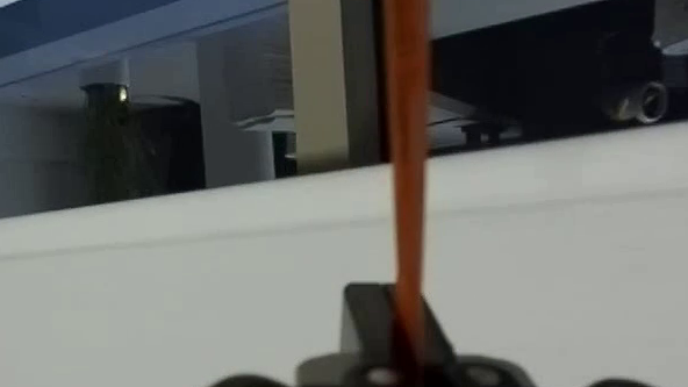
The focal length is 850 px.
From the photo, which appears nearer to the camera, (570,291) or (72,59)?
(570,291)

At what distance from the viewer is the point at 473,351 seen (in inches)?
22.41

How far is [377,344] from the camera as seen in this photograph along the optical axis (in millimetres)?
140

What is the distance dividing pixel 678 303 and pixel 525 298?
0.281 feet

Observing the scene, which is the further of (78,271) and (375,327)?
(78,271)

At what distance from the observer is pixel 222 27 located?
951mm

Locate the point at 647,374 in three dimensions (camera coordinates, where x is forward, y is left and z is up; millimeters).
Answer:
(524, -176, -107)

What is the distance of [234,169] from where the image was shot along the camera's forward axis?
1.15 metres

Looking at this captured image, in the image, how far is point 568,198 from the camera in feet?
1.78

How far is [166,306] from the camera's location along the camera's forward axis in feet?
2.27

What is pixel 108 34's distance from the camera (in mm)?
948

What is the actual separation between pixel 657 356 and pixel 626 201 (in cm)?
9.2

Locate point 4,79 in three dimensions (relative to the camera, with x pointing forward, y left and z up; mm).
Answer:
(1103, 454, 154)

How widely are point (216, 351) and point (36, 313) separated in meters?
0.22

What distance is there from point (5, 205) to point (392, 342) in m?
1.36

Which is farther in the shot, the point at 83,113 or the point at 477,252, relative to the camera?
the point at 83,113

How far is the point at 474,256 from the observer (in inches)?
22.56
